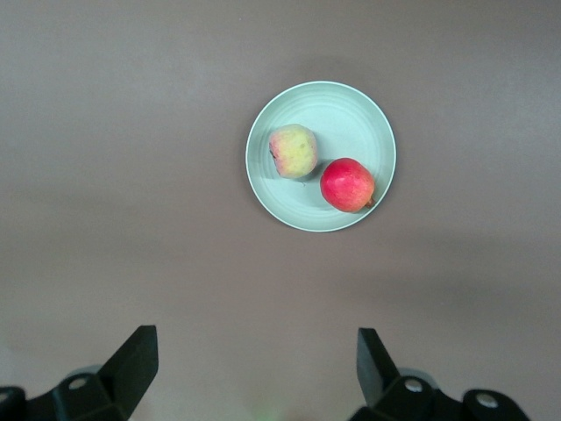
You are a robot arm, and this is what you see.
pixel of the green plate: 351,114
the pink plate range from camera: can't see any pink plate
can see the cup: N
